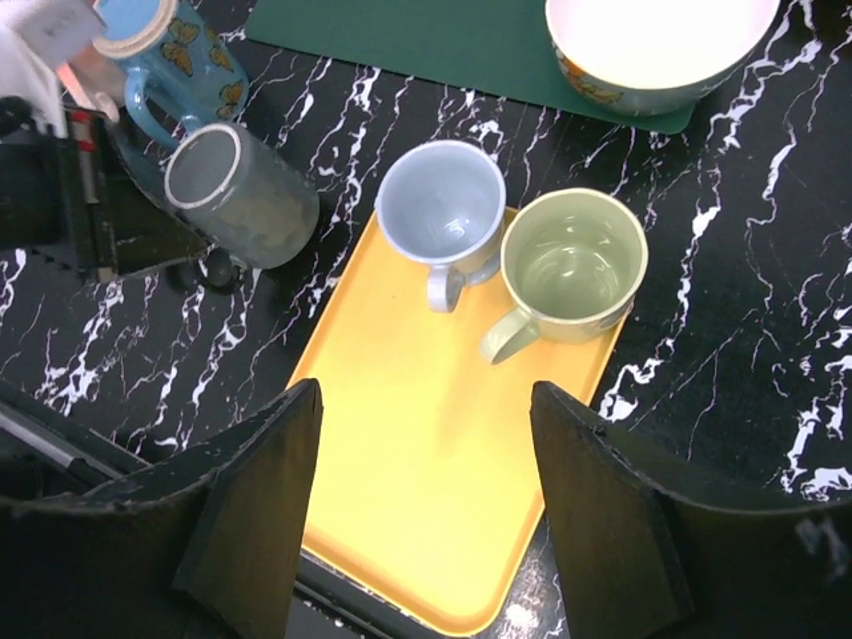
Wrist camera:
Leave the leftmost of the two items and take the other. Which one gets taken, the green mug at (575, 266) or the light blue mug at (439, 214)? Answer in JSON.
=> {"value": "the green mug"}
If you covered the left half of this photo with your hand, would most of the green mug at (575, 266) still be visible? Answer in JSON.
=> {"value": "yes"}
